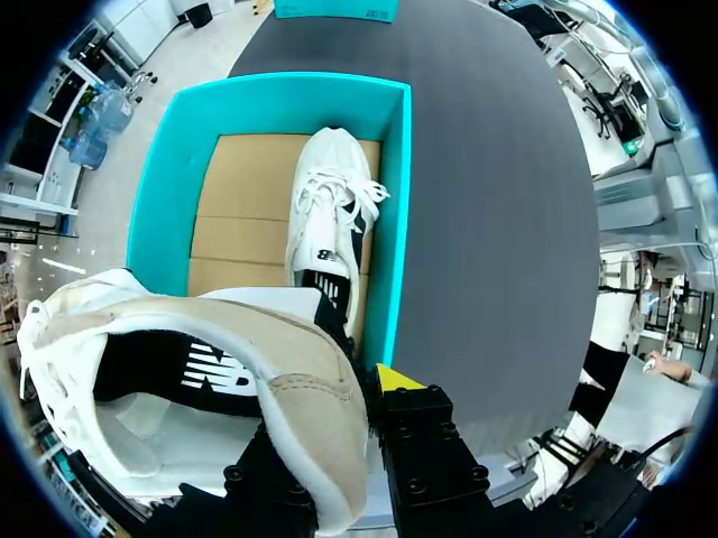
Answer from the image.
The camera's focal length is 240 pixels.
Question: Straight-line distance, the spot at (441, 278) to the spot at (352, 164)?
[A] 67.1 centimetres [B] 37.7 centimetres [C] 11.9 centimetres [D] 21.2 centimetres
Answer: D

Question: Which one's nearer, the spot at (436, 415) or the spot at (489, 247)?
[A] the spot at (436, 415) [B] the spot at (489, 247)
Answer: A

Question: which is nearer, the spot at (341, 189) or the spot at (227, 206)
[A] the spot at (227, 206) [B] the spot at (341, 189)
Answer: B

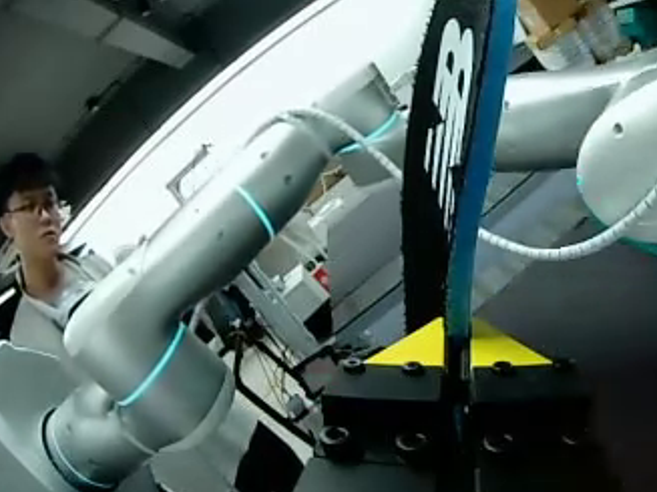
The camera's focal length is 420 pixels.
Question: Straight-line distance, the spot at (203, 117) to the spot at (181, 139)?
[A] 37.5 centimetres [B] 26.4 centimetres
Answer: A

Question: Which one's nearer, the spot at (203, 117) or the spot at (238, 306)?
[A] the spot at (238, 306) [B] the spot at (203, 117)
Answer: A

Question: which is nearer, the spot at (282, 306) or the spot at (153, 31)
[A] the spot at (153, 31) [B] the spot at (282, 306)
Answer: B

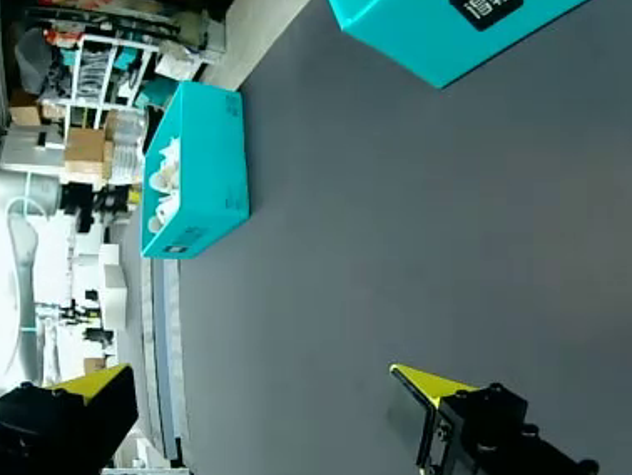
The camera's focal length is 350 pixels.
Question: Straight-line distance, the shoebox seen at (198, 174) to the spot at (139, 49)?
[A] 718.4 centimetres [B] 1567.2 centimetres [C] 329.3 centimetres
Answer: C

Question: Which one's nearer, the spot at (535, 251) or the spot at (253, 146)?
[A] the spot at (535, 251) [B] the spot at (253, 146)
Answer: A

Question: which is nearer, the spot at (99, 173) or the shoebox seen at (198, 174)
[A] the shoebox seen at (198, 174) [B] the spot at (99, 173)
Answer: A

